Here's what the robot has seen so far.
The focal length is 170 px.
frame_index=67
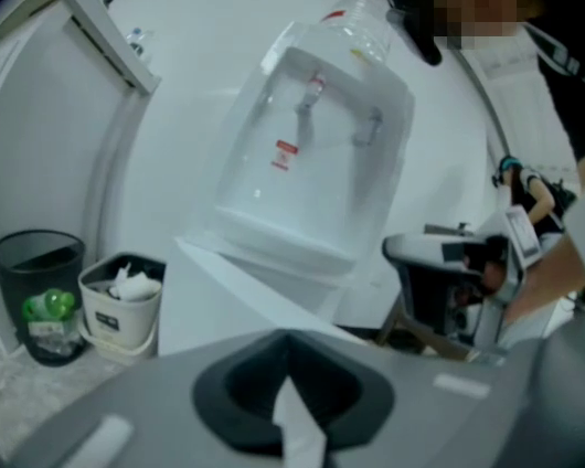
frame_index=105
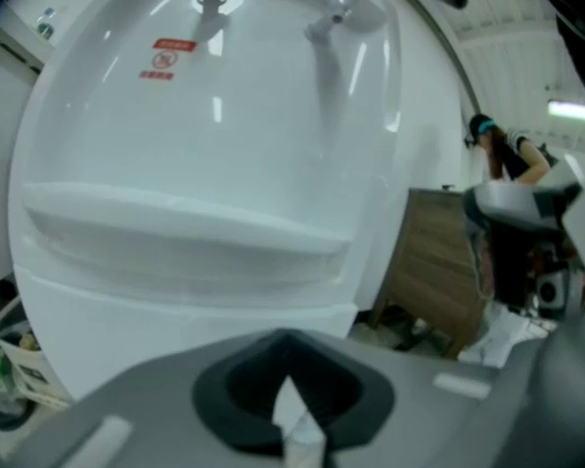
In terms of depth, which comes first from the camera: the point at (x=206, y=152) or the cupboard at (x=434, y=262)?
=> The point at (x=206, y=152) is closest.
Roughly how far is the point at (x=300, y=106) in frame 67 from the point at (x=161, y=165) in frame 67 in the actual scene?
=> Roughly 0.470 m.
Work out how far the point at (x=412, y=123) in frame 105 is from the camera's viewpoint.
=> 0.659 m from the camera.
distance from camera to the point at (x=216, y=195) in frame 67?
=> It's about 0.203 m away.
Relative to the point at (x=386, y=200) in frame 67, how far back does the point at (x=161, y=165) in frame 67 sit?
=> 0.164 m.
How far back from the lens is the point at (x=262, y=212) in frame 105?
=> I'd estimate 0.123 m.
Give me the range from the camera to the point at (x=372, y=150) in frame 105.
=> It's about 0.130 m away.
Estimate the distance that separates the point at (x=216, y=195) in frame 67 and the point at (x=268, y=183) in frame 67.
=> 0.078 m or so.
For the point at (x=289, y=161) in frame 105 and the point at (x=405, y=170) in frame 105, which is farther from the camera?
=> The more distant is the point at (x=405, y=170) in frame 105.
